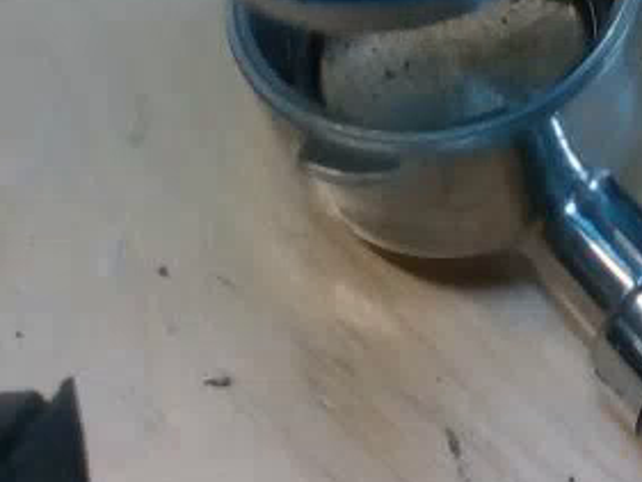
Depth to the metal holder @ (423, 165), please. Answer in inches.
7 in

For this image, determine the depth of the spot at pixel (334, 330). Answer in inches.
8 in

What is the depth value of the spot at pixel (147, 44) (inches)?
10 in

